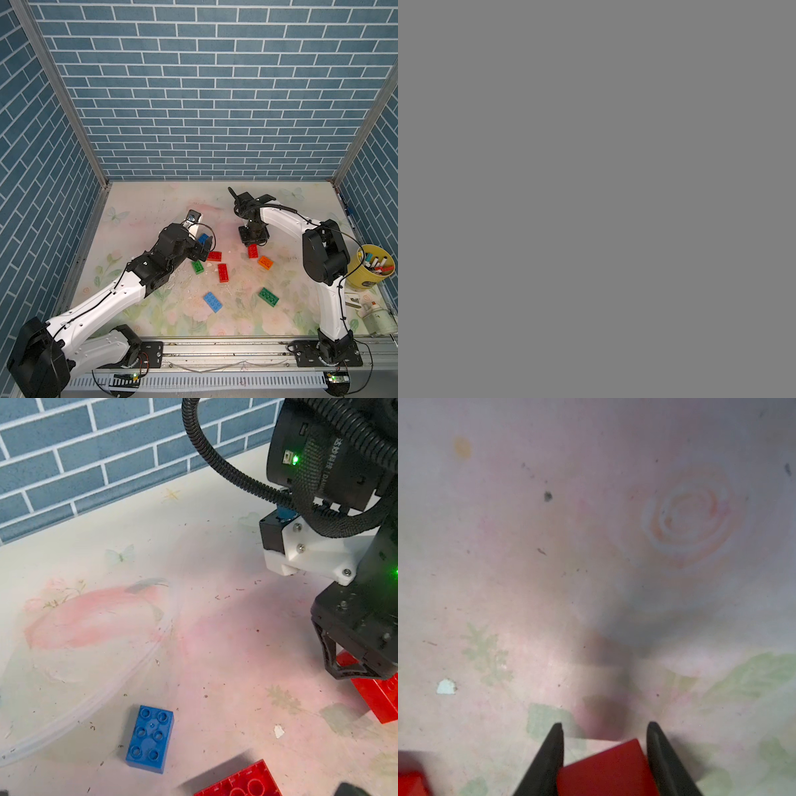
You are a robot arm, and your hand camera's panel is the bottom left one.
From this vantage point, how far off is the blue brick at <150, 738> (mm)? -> about 292 mm
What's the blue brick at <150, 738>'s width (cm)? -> about 3.3 cm
